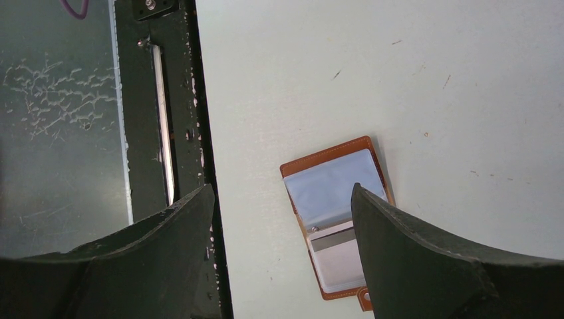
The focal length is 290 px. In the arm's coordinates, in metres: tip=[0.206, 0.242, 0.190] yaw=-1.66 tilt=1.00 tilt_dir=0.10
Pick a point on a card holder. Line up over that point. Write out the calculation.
Card holder: pixel (322, 175)
Spot straight below the gripper: (325, 186)
Gap right in the picture ≈ -0.003 m
Gap up in the picture ≈ 0.012 m
Picture right, in the arm's axes = (cos(yaw), sin(yaw)) = (cos(-1.66), sin(-1.66)) = (-0.089, -0.996)
Picture up, in the arm's axes = (-sin(yaw), cos(yaw)) = (0.996, -0.089)
Move = gap right × picture right + gap up × picture up = -0.003 × (-0.089, -0.996) + 0.012 × (0.996, -0.089) = (0.012, 0.002) m
Target = tip + move = (0.206, 0.242) + (0.012, 0.002) = (0.218, 0.244) m
Length of the move = √(0.012² + 0.002²) = 0.012 m
Lined up already (within 0.02 m)? 0.012 < 0.02, so yes
